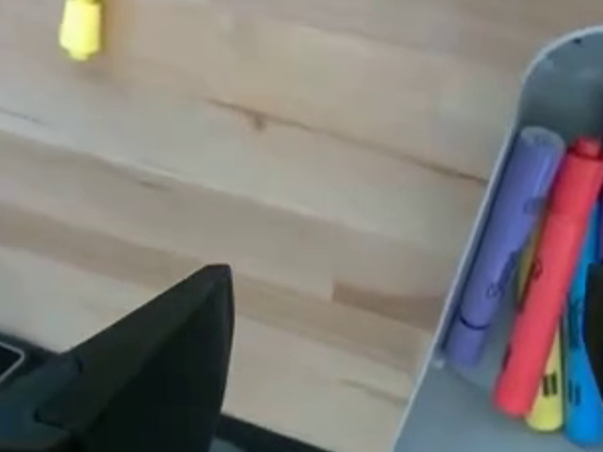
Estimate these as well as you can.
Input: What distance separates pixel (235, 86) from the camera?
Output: ~30.7 cm.
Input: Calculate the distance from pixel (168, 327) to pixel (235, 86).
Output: ~23.9 cm.
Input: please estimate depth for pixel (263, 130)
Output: ~31.1 cm.
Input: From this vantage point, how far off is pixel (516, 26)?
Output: ~25.0 cm.
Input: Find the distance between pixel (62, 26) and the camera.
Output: ~31.3 cm.
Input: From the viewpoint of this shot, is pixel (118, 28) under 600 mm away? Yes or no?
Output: Yes.
